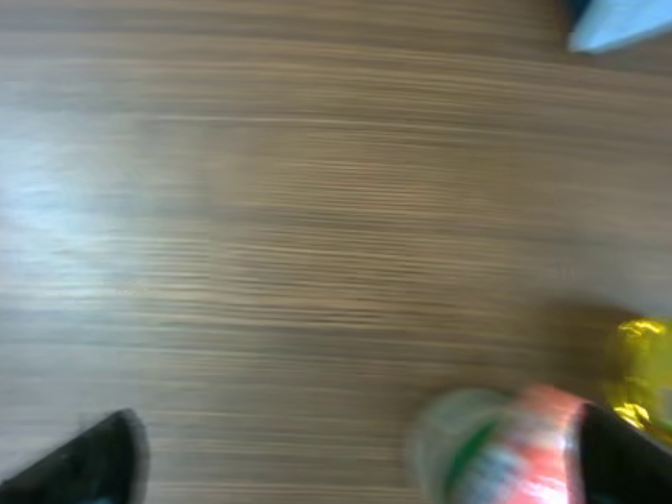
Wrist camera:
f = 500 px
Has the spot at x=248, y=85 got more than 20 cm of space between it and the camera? Yes
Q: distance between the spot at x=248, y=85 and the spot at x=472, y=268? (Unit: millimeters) 155
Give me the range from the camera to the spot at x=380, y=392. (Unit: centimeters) 25.6
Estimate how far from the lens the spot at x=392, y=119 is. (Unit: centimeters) 27.1
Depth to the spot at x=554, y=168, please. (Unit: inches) 10.7
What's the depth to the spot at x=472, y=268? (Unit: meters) 0.264
